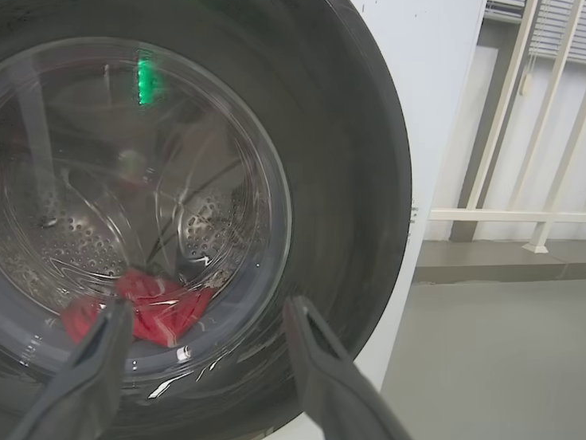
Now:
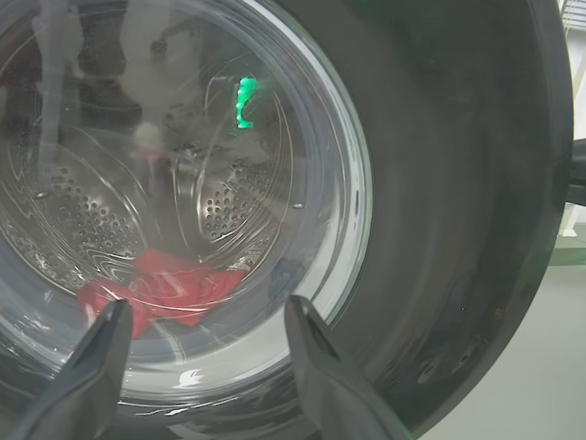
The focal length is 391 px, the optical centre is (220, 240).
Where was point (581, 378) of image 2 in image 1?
[547, 391]
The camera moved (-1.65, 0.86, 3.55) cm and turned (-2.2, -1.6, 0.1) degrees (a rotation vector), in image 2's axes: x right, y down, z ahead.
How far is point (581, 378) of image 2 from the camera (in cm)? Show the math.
Same point in image 1: (547, 391)
Lens distortion: too large to triangulate
Estimated depth ≈ 79.9 cm
